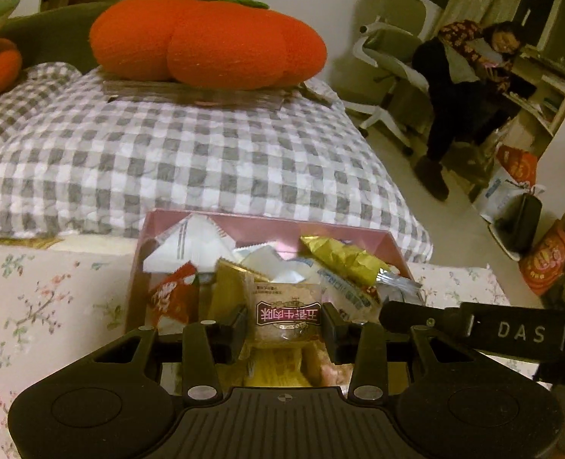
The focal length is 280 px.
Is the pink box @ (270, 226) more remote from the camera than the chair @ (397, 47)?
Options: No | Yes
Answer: No
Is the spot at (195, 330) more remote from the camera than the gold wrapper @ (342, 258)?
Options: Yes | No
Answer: No
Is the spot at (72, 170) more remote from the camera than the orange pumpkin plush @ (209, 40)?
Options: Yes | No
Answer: No
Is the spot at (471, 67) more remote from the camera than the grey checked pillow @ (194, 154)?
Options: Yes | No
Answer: Yes
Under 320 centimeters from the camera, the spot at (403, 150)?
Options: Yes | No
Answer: Yes
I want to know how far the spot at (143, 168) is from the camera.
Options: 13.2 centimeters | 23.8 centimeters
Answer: 23.8 centimeters
